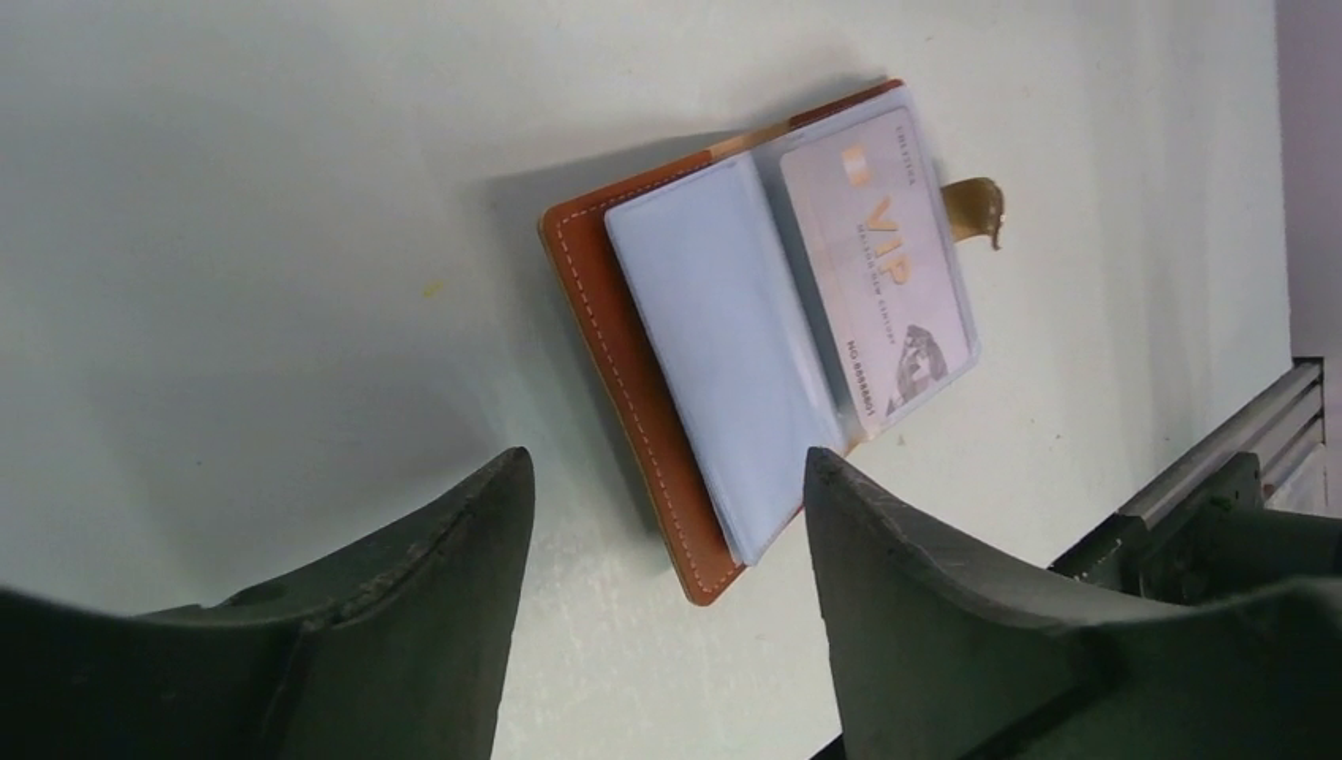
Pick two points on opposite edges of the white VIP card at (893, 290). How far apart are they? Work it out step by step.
Real size ~ 8.8 cm
Opposite edges: (845, 130), (926, 397)
Apparent size = sqrt((926 - 845)**2 + (397 - 130)**2) = 279 px
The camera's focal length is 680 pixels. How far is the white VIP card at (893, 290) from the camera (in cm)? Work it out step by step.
Depth = focal length * real size / apparent size = 680 * 8.8 / 279 = 21.4 cm
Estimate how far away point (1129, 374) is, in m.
0.36
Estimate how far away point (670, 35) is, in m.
0.18
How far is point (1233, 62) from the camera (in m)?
0.45
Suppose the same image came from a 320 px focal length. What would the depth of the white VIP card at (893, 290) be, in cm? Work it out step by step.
Depth = focal length * real size / apparent size = 320 * 8.8 / 279 = 10.1 cm
